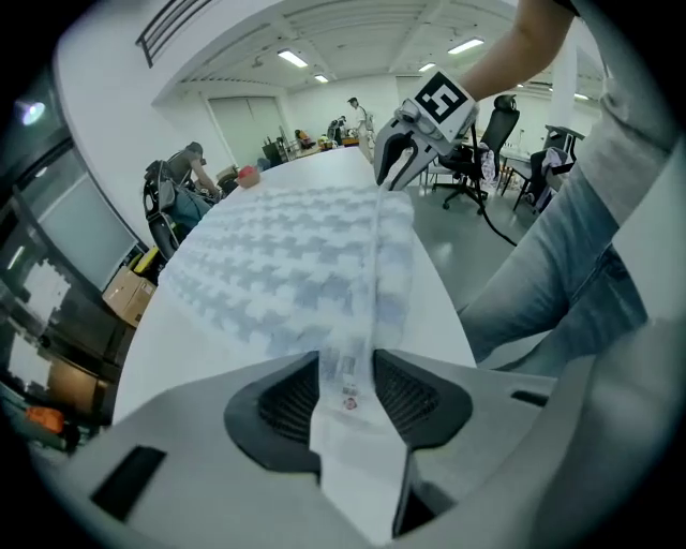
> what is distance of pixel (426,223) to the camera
It's 136.2 centimeters away.
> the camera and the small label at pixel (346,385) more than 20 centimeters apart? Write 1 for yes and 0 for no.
0
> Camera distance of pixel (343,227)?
About 21.6 centimeters from the camera.
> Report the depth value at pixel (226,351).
Close to 12.3 centimeters.
